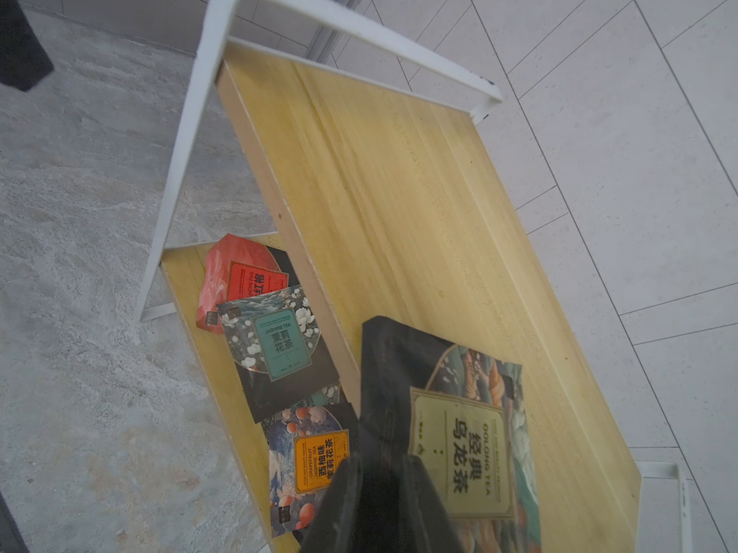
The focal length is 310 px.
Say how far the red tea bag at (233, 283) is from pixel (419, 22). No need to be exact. 511 millimeters.
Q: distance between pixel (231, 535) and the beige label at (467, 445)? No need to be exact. 348 millimeters.
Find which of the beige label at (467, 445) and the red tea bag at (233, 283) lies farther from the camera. The red tea bag.
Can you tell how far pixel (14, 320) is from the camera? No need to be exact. 303 millimeters.
